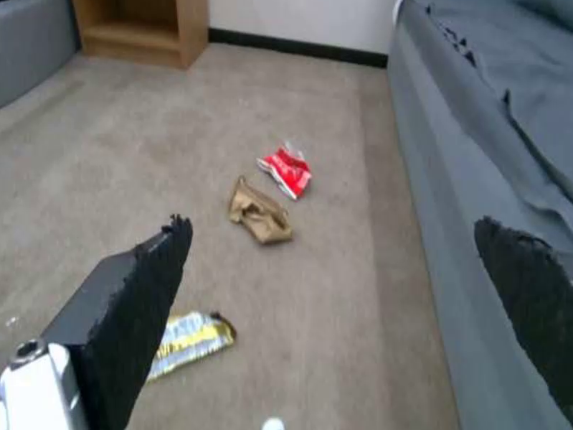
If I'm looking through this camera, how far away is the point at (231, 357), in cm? 57.6
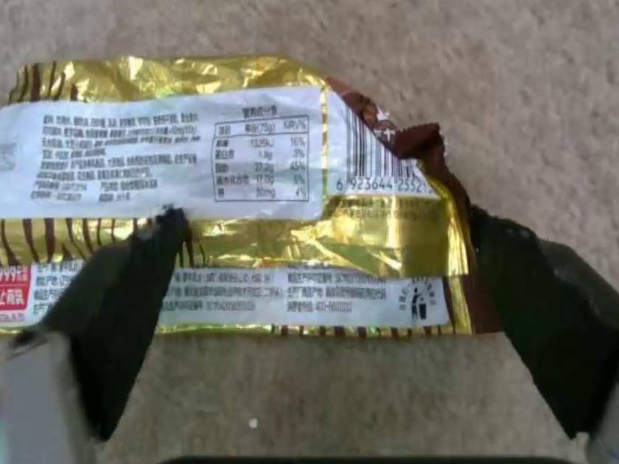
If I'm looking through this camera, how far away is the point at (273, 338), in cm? 12.3
